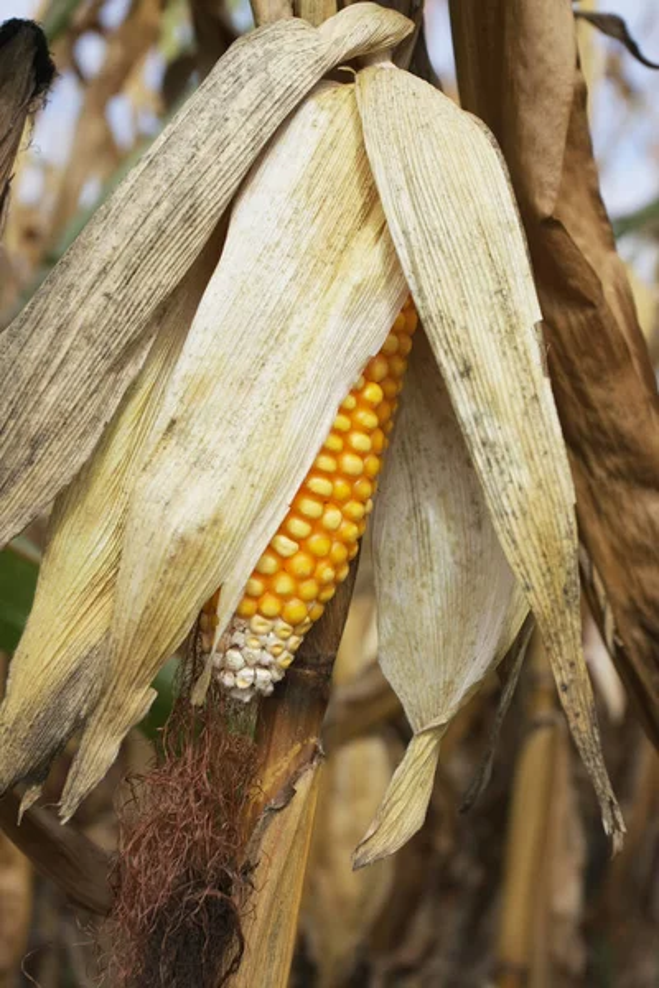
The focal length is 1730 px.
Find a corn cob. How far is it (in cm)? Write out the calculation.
Position in the image: (312, 534)
Opposite edges: (233, 695), (411, 300)
Apparent size = √((411 - 233)² + (695 - 300)²) = 433 px
Physical size ≈ 14.0 cm
Depth = focal length × physical size / apparent size = 1730 × 14.0 / 433 = 55.9 cm
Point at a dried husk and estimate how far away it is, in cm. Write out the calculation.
Position in the image: (490, 356)
Opposite edges: (404, 73), (615, 843)
Apparent size = √((615 - 404)² + (843 - 73)²) = 798 px
Physical size ≈ 25.1 cm
Depth = focal length × physical size / apparent size = 1730 × 25.1 / 798 = 54.4 cm
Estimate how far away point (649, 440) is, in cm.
66.1
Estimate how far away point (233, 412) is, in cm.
53.6
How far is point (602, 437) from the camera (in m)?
0.67
